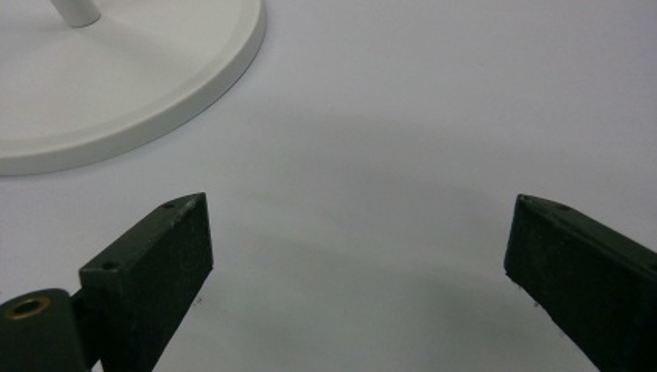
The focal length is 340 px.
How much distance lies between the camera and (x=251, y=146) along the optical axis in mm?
153

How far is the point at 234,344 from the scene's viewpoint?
108 mm

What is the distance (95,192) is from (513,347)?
0.550 feet

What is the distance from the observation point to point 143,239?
0.065 m

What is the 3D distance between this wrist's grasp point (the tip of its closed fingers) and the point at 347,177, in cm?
3.2

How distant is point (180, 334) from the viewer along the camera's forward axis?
4.31 inches

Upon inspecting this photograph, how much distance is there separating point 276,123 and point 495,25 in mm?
147

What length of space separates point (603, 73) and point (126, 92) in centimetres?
24.3

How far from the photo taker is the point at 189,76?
0.542 feet

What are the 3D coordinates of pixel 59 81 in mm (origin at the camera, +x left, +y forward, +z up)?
(134, 167, 52)

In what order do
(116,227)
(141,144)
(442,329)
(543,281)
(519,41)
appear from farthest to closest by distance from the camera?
(519,41), (141,144), (116,227), (442,329), (543,281)

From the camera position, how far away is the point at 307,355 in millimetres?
106

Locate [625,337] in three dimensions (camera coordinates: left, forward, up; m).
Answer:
(-0.054, 0.061, -0.027)

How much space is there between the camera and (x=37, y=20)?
19.6cm

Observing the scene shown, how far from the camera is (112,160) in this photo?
0.492ft

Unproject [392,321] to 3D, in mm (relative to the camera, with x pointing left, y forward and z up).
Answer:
(-21, 111, -45)

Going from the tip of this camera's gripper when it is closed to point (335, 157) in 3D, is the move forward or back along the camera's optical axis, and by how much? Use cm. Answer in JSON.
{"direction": "forward", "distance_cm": 3.6}

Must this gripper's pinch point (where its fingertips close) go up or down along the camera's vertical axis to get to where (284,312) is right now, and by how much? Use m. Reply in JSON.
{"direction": "down", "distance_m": 0.036}

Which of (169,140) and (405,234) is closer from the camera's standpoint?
(405,234)

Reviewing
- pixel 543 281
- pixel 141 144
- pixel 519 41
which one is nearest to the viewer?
pixel 543 281

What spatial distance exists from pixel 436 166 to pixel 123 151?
140 millimetres

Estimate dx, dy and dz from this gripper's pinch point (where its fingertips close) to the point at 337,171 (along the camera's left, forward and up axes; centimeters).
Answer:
(0.5, 3.2, 1.3)

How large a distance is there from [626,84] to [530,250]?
0.153m

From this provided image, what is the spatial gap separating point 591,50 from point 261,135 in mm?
188

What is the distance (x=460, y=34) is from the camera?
0.643 ft

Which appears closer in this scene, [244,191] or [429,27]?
[244,191]
